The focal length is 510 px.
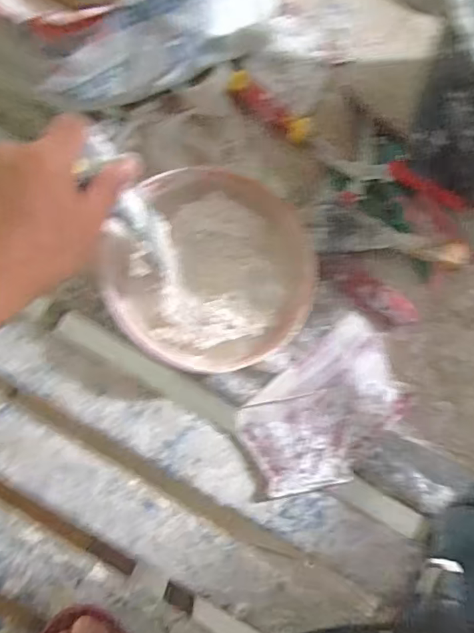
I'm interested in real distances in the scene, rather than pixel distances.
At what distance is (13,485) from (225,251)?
1.121 ft

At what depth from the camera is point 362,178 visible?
558 mm

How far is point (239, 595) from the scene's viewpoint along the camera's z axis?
21.59 inches

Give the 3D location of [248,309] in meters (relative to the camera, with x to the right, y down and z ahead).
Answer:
(0.012, -0.008, 0.538)

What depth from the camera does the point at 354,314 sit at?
0.563m

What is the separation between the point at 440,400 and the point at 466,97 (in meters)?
0.316

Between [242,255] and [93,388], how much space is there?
217mm

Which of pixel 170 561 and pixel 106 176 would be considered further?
pixel 170 561

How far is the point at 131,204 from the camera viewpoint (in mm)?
409

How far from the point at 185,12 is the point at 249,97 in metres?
0.132

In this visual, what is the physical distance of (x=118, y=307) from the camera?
1.643 ft

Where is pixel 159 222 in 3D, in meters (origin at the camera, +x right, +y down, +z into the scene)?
(-0.079, -0.096, 0.517)

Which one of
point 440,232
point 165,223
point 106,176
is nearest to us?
point 106,176

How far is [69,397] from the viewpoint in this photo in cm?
55.7

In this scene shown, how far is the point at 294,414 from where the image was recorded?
1.802ft

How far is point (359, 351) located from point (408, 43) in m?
0.358

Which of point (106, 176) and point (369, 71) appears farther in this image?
point (369, 71)

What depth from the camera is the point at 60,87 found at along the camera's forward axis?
1.563 feet

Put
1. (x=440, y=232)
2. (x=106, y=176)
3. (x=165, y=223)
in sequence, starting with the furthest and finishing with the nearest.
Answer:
(x=440, y=232), (x=165, y=223), (x=106, y=176)

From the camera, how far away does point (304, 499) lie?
55.2cm

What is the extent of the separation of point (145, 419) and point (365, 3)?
55.3 cm

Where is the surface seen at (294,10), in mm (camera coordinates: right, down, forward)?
(70, -371, 609)
